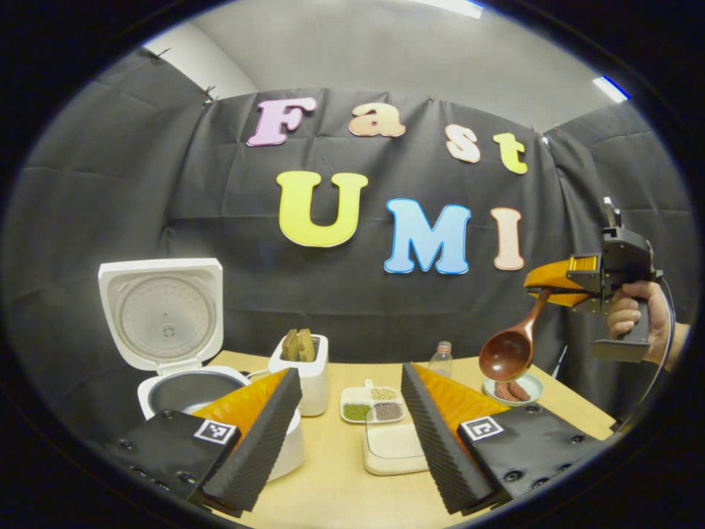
[request] What's the z-distance of the rice cooker @ (183,383) from the camera? Give it in millimeters. No need to be exact. Leave out the unit.
[reply] 346
[request] Please tell me the depth of the spot at (228,258) as seen from the camera. Give it in millimeters. No need to be exact. Leave out the unit.
[reply] 880
[request] Distance of the spot at (153,252) from the lens? Give it in millimeters. No need to be exact. Leave out the unit.
[reply] 745
[request] Are the camera and the spot at (427,328) separated by more than 700 millimetres?
[reply] yep
[request] Tell me how far it is between the rice cooker @ (183,383) and the spot at (484,339). Give it in millimeters. No need to be exact. Leave out the unit.
[reply] 1170
[request] Along the viewing direction, how far away is the spot at (186,234)? Give it in millimeters. No need to be exact. Leave out the unit.
[reply] 848
